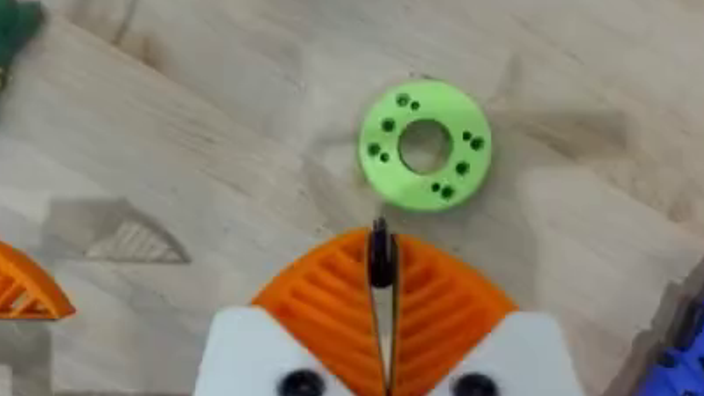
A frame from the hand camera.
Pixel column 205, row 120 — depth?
about 45.2 centimeters
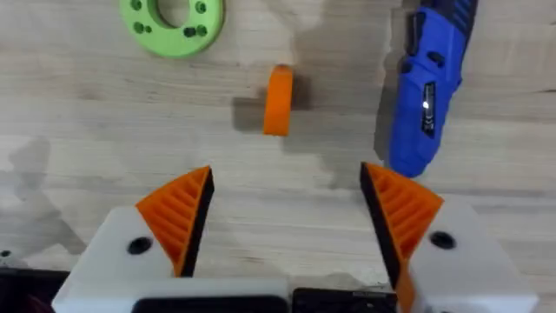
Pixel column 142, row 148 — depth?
about 35.3 centimeters
